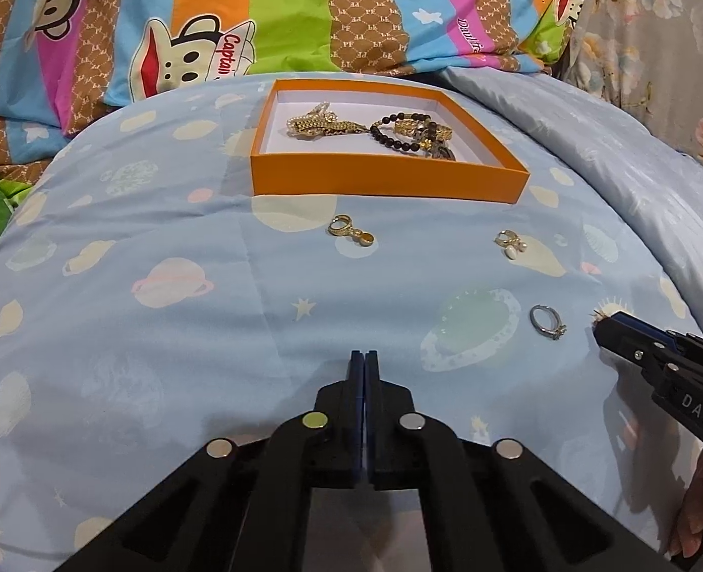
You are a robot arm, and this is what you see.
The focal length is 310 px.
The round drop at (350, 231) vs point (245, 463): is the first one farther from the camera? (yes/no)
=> Yes.
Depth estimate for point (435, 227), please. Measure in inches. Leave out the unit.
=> 7.6
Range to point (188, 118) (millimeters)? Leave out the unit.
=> 277
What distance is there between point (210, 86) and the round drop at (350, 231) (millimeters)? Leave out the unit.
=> 363
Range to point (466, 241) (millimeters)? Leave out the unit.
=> 189
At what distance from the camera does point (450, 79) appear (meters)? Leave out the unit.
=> 0.460
